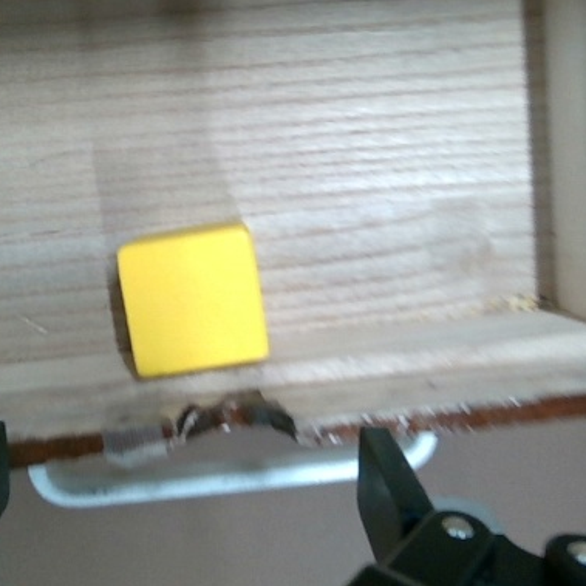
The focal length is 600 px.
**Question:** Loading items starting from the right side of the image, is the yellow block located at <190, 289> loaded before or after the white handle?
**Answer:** before

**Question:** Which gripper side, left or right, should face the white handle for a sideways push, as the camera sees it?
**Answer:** left

